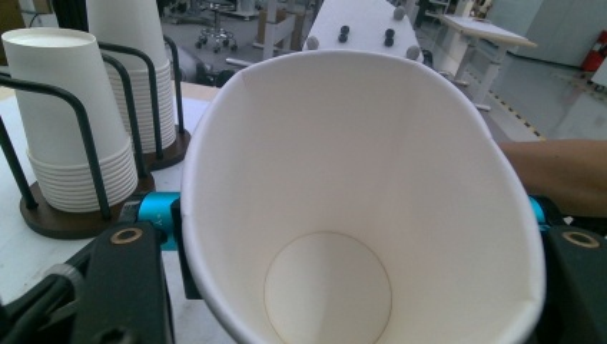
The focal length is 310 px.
Input: What's the distance to point (554,45) from the camera position? Round it.
Output: 14 ft
Input: Which sits in front relative to the camera, point (398,42) or point (587,122)?
Output: Point (398,42)
Input: What distance is point (139,154) from the camera at? Round it.
Output: 1 ft
